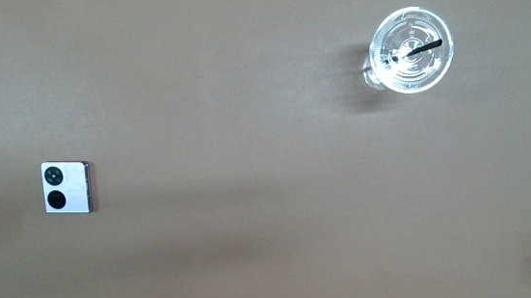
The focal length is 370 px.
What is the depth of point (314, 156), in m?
0.603
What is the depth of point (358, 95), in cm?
58.3
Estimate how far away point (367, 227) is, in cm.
62.2
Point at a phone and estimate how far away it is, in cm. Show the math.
Position in the image: (66, 179)
Endpoints: (67, 162), (67, 212)
Apparent span = 212 − 162 = 50 px
Physical span ≈ 8.4 cm
Distance from the camera = focal length × physical span ÷ apparent span = 370 × 8.4 ÷ 50 = 62.2 cm
